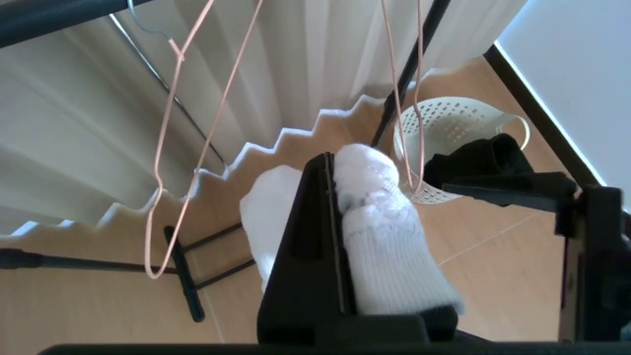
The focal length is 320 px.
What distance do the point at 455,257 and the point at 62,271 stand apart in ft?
5.325

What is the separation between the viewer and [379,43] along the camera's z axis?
3.885 ft

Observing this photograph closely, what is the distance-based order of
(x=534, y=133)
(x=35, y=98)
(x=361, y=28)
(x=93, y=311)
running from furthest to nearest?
1. (x=534, y=133)
2. (x=93, y=311)
3. (x=361, y=28)
4. (x=35, y=98)

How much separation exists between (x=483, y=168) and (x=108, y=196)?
1.417 m

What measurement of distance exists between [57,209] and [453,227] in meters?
1.537

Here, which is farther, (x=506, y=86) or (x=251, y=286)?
(x=506, y=86)

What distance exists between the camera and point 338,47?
110.4 cm

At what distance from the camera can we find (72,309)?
1261 mm

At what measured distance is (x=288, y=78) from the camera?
1.117 meters

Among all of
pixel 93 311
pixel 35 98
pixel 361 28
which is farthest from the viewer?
pixel 93 311

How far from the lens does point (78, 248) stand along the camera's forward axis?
134.4cm

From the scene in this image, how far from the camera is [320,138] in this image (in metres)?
1.511

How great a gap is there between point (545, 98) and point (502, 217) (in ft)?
1.893

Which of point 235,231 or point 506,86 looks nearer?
point 235,231

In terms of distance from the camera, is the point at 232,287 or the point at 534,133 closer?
the point at 232,287

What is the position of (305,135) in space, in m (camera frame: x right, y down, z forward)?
(-0.033, -0.195, 1.516)

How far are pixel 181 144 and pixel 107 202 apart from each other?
464mm

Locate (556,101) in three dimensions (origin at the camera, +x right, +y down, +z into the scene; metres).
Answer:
(1.070, -0.332, 1.396)

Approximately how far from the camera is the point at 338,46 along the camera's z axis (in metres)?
1.099

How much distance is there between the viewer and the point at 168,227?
135.3 centimetres

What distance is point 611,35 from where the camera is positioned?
1.115 metres

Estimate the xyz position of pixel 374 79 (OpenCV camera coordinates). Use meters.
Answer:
(0.269, -0.425, 1.401)

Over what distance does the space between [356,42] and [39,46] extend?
842 millimetres
